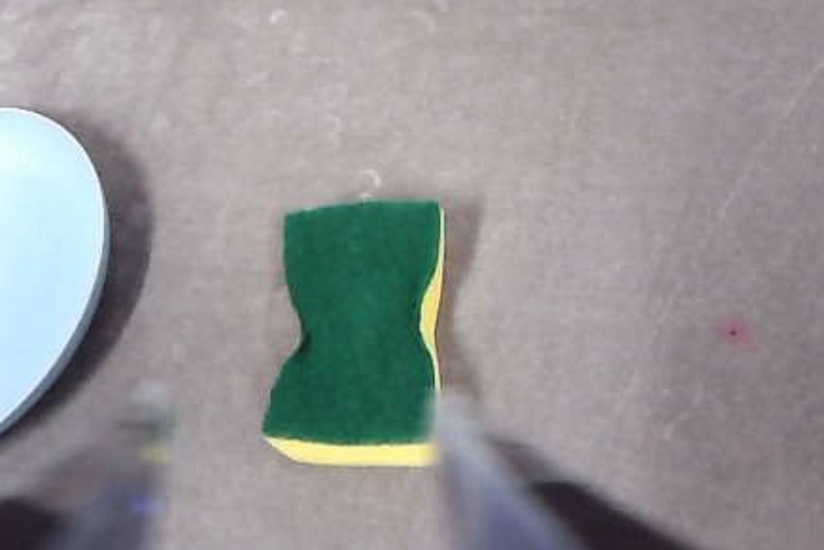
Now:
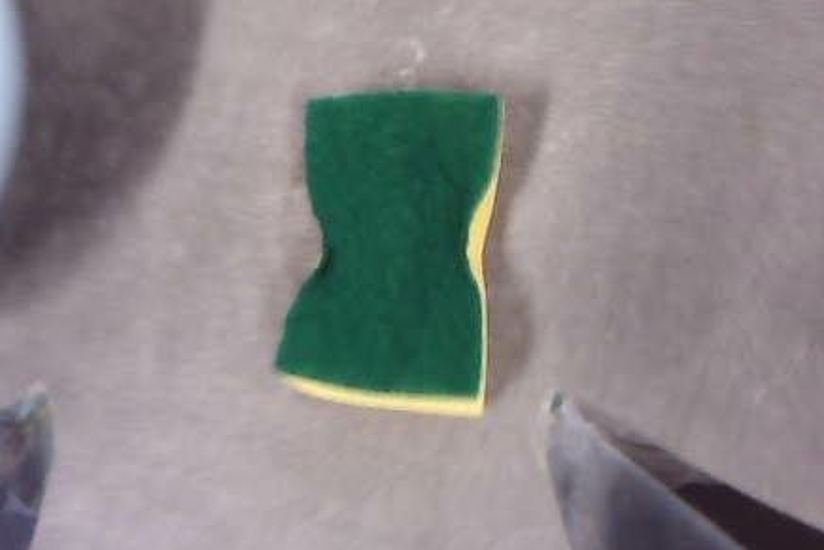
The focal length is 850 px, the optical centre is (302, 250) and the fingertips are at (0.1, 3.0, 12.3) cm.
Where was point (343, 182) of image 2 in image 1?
[315, 276]
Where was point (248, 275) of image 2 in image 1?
[238, 366]
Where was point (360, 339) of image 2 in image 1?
[333, 399]
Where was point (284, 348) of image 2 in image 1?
[270, 415]
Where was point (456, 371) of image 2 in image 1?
[414, 419]
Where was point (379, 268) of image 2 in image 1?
[348, 343]
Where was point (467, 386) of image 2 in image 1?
[424, 430]
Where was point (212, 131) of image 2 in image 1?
[206, 250]
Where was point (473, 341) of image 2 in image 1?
[427, 395]
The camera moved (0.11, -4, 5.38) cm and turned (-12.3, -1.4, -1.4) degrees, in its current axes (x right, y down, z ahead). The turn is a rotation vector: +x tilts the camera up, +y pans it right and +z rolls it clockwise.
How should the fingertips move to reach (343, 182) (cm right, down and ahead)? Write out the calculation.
In image 1: (315, 276)
Lens distortion: small
Without the rotation = (315, 276) rotated by (12.3, 1.4, 1.4) degrees = (338, 92)
Parallax in y = 92 − 182 = -90 px
Pixels from centre = 92 − 250 = -158 px
Depth = (focal length × move down − pixels from centre × move ahead) ÷ parallax = (850 × (-4) − (-158) × 5.38) ÷ (-90) = (-3400 − (-850.04)) ÷ (-90) = -2549.96 ÷ (-90) = 28.3 cm
Right of the camera = (x − centre x) × depth ÷ focal length = (343 − 302) × 28.3 ÷ 850 = 1.4 cm
Down from the camera = (y − centre y) × depth ÷ focal length = (182 − 250) × 28.3 ÷ 850 = -2.3 cm
From the fingertips = (right, down, depth) − fingertips = (1.4, -2.3, 28.3) − (0.1, 3.0, 12.3) = (1.3, -5.3, 16.0) cm
If I closed now, would that point be between the fingertips? no
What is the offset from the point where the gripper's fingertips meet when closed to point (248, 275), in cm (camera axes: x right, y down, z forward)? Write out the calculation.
In image 1: (238, 366)
Lens distortion: small
Without the rotation = (238, 366) rotated by (12.3, 1.4, 1.4) degrees = (259, 181)
Parallax in y = 181 − 275 = -94 px
Pixels from centre = 181 − 250 = -69 px
Depth = (focal length × move down − pixels from centre × move ahead) ÷ parallax = (850 × (-4) − (-69) × 5.38) ÷ (-94) = (-3400 − (-371.22)) ÷ (-94) = -3028.78 ÷ (-94) = 32.2 cm
Right of the camera = (x − centre x) × depth ÷ focal length = (248 − 302) × 32.2 ÷ 850 = -2.0 cm
Down from the camera = (y − centre y) × depth ÷ focal length = (275 − 250) × 32.2 ÷ 850 = 0.9 cm
From the fingertips = (right, down, depth) − fingertips = (-2.0, 0.9, 32.2) − (0.1, 3.0, 12.3) = (-2.1, -2.1, 19.9) cm
If I closed now, would that point be between the fingertips? no
